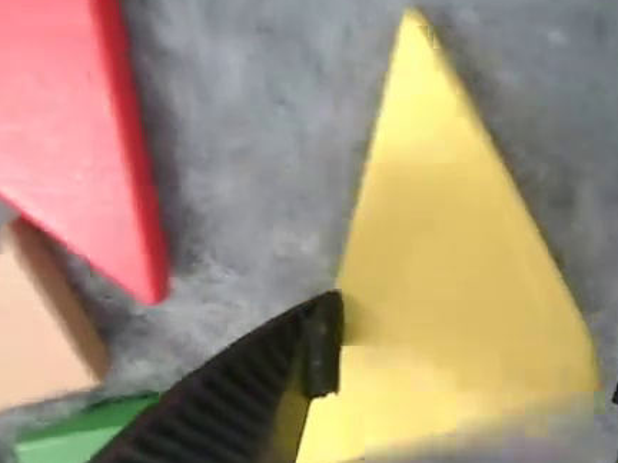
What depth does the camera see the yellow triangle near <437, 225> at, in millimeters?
110
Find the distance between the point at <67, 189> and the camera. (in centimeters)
11.0
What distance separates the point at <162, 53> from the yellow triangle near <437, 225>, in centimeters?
5.3
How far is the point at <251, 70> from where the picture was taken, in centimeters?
10.3
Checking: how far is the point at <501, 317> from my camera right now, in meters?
0.114
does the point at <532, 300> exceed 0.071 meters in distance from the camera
Yep.
